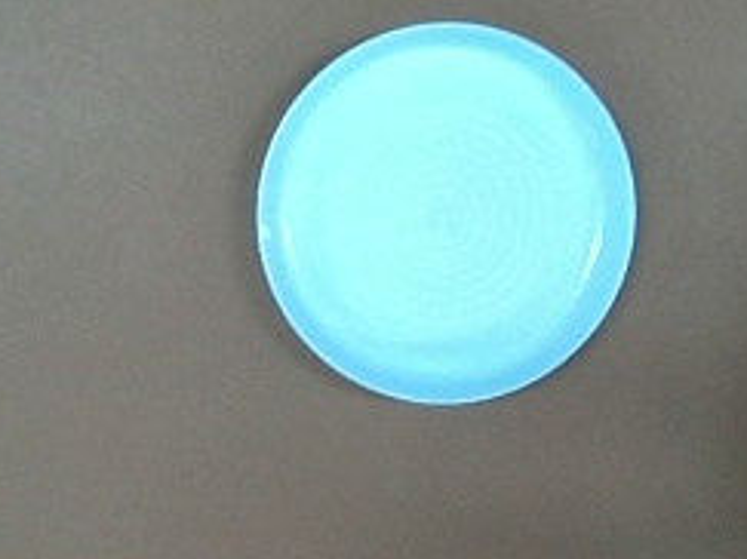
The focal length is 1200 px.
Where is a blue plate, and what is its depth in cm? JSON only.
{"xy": [450, 195], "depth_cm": 59.6}
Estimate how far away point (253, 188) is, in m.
0.601
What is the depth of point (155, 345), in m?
0.610
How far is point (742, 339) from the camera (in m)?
0.620
